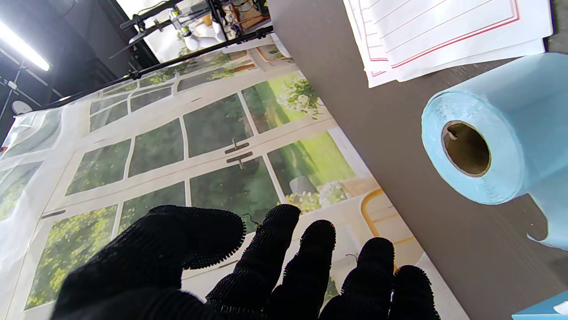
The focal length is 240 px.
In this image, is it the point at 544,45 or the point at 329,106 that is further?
the point at 329,106

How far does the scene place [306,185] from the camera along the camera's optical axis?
0.550 meters

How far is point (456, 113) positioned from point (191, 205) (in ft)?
1.773

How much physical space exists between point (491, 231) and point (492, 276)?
0.239 feet

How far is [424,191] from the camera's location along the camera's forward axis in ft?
1.208

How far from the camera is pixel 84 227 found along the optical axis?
60.2 cm

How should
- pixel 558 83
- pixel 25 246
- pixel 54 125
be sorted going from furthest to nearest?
1. pixel 54 125
2. pixel 25 246
3. pixel 558 83

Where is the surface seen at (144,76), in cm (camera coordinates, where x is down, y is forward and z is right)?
(-40.2, 103.8, -57.0)

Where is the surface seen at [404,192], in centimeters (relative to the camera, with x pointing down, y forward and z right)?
(4.0, 43.2, 22.7)

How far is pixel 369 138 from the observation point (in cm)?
48.9

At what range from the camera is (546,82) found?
134mm

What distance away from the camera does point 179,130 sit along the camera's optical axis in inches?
30.07

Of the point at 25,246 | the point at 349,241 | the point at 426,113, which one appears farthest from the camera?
the point at 25,246

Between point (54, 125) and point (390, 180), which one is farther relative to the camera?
point (54, 125)

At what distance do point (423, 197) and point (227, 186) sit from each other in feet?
1.339

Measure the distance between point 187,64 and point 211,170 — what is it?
0.627 metres

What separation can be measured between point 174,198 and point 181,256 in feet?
1.922

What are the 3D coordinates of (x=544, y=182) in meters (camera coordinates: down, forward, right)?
(0.007, 0.137, 0.154)

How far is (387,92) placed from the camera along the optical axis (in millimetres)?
354

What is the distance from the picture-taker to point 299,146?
0.630 meters

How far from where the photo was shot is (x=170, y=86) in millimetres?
945

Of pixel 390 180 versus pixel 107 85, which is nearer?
pixel 390 180

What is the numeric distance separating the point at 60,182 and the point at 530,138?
1.001 m
